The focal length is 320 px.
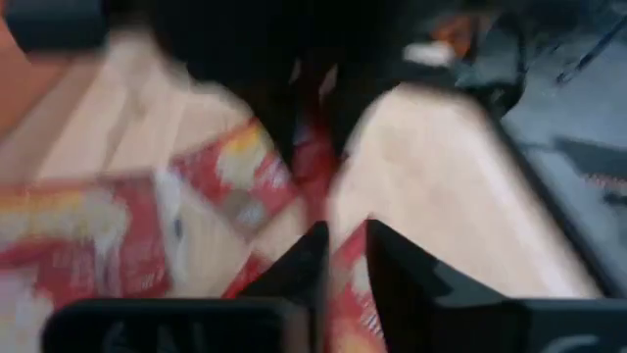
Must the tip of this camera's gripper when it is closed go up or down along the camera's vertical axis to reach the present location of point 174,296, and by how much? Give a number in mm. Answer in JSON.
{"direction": "down", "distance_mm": 65}

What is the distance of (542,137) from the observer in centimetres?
227.0

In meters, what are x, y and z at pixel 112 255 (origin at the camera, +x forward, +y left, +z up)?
(0.208, 0.134, -0.051)

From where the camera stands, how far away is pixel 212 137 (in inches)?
12.65

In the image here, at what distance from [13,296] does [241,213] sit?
143 millimetres

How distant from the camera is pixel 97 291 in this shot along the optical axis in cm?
18.6

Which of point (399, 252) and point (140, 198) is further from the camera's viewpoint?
point (140, 198)

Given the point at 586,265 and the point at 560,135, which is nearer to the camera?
the point at 586,265

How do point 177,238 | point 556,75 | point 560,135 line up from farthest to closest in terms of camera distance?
1. point 556,75
2. point 560,135
3. point 177,238

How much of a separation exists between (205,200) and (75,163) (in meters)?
0.11

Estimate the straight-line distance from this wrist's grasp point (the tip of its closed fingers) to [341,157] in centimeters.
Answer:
4.2

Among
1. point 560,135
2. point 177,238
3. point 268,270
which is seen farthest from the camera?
point 560,135

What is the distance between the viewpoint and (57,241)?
0.668ft

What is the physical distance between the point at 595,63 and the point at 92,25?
474.2 cm

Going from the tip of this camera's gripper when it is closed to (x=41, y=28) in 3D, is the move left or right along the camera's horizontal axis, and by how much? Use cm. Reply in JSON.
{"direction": "left", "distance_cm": 9.0}

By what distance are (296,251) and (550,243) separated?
0.40 meters

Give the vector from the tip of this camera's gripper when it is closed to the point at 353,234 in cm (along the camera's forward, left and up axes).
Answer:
(16.9, -2.3, -3.2)

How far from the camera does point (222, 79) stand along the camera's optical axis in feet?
0.34

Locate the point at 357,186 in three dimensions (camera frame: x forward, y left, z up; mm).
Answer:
(333, -44, -10)

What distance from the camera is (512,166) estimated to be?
1.451ft

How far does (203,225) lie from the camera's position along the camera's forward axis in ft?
0.84

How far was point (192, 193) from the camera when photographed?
0.27 metres

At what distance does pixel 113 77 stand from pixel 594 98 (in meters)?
4.03

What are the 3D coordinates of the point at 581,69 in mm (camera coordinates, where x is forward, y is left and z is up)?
(3224, -2743, 1117)

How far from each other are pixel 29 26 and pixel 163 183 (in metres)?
0.18

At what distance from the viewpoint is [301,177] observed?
0.474ft

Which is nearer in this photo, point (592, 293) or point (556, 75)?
point (592, 293)
